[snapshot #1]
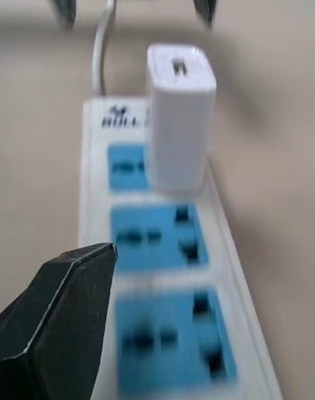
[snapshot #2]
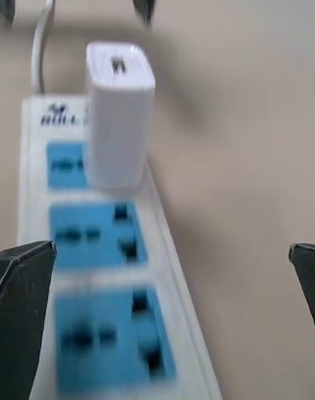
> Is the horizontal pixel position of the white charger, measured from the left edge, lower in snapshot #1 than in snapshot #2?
no
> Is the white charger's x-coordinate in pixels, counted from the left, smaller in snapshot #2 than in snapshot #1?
yes
